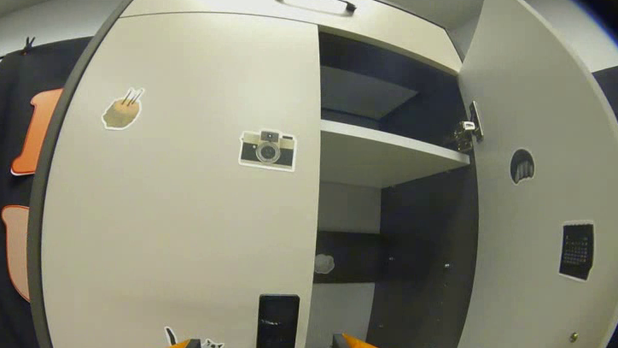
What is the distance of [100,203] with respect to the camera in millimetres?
175

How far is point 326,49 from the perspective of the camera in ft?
1.216

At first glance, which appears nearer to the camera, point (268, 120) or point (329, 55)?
point (268, 120)

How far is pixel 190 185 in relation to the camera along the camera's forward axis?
0.201 meters

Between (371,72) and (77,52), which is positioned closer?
(371,72)

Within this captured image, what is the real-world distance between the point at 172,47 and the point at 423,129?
41.4 cm

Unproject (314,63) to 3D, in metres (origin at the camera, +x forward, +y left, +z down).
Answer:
(0.278, -0.010, -0.137)

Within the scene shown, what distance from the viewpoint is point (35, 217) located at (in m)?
0.149

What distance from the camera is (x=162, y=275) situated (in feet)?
0.576

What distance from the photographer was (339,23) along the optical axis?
327mm

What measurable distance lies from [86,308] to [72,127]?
191 mm

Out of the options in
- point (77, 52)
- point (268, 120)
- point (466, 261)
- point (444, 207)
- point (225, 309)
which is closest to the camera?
point (225, 309)

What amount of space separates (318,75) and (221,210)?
18.4 cm

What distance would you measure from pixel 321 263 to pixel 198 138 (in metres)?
0.398

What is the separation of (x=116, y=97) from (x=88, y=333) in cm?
25.1

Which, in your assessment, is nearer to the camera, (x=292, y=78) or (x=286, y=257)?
(x=286, y=257)

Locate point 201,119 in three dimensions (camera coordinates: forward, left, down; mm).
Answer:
(221, 91, -57)

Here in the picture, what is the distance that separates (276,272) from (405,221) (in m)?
0.349

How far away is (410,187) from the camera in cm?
48.6

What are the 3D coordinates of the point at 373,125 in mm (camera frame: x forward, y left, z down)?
(600, -147, -127)

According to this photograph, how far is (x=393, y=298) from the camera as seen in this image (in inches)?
17.88

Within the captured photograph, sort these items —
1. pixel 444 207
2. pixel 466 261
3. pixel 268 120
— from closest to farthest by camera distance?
pixel 268 120 < pixel 466 261 < pixel 444 207

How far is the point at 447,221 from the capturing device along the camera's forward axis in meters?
0.377
